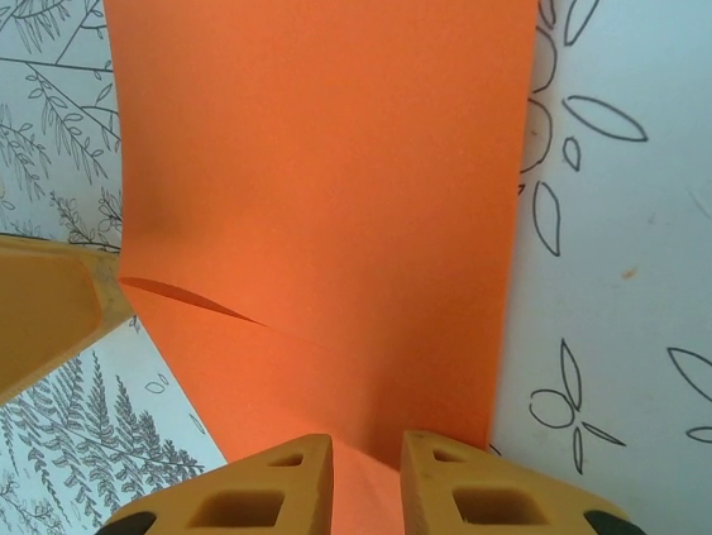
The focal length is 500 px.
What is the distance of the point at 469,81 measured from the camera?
71 millimetres

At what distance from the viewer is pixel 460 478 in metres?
0.072

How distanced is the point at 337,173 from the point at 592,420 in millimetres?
57

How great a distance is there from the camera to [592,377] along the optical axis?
0.071 metres

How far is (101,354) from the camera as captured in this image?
0.153 m

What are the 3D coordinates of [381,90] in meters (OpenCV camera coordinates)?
(0.004, -0.028, 0.079)

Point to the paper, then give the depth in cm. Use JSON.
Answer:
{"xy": [325, 189], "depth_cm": 8.9}

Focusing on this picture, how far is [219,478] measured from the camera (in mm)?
73

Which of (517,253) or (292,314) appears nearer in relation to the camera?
(517,253)

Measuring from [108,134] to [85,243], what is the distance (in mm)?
35

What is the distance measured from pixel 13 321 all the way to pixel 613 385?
97mm

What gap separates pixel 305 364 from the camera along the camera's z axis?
102mm

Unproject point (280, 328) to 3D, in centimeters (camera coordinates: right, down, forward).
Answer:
(-1.6, 1.3, 10.4)

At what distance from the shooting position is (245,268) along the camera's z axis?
0.106 m

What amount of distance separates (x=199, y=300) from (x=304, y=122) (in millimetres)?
52

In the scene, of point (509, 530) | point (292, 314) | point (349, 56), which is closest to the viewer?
point (509, 530)

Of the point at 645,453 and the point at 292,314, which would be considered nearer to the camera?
the point at 645,453

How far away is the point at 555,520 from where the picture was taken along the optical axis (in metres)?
0.061
